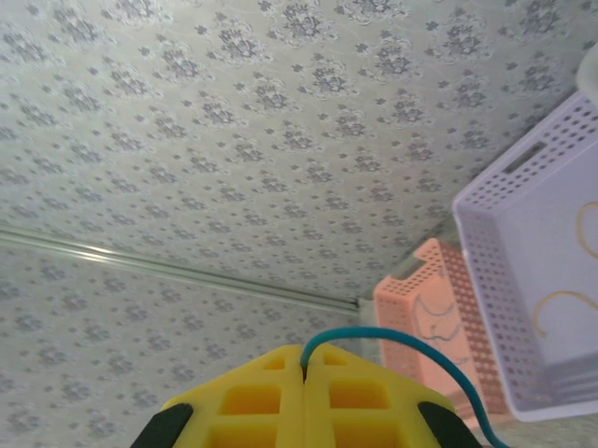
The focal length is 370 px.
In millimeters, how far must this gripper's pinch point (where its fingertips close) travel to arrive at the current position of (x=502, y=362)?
464

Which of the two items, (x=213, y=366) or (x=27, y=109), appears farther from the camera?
(x=213, y=366)

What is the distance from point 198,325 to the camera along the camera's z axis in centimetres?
86.9

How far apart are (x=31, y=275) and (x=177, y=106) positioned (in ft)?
1.806

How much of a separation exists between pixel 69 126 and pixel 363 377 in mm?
662

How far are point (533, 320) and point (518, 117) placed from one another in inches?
11.76

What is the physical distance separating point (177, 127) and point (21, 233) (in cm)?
51.9

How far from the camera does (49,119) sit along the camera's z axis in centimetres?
57.0

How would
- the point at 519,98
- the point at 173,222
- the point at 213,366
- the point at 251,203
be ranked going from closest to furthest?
the point at 519,98 < the point at 251,203 < the point at 173,222 < the point at 213,366

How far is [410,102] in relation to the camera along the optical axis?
528 mm

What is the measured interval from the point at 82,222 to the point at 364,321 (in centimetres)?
71.1

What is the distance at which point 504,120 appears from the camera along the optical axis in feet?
1.799

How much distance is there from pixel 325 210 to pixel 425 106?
28.1 centimetres

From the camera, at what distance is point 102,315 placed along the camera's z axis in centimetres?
80.1

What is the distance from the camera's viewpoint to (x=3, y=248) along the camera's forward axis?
2.609ft

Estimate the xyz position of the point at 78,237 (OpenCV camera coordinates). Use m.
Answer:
(-0.510, 0.030, 0.834)

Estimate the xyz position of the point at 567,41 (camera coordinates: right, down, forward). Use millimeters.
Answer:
(334, -229, 452)

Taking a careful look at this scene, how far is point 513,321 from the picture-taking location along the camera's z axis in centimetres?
50.3

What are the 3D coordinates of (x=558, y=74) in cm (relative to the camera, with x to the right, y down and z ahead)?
(34.7, -20.2, 48.6)

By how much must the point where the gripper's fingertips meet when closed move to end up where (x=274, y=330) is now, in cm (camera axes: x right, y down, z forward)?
(-6.8, 23.7, 84.0)

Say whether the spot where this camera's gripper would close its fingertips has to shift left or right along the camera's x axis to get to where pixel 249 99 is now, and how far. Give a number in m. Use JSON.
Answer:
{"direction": "left", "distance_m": 0.075}

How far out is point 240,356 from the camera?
866 mm

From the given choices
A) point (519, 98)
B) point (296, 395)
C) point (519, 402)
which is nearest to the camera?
point (296, 395)

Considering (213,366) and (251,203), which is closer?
(251,203)

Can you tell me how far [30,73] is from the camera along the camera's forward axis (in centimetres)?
50.7

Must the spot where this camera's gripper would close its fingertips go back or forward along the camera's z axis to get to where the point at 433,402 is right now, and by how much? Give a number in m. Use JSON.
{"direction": "back", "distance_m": 0.031}

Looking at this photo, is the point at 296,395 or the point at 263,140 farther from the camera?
the point at 263,140
